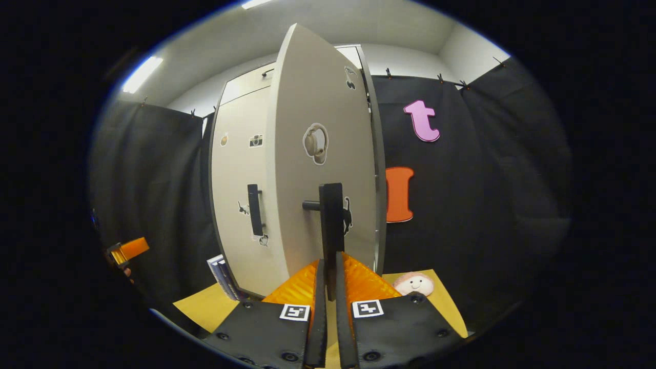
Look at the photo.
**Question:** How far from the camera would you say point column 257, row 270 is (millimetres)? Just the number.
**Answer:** 207

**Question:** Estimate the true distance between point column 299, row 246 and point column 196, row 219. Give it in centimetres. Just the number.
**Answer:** 111.3

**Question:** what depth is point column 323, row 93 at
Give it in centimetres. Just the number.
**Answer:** 13.1

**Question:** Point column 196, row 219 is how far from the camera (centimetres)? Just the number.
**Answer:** 80.9

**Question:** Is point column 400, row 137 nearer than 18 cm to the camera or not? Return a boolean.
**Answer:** false

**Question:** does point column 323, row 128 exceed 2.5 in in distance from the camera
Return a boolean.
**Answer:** true

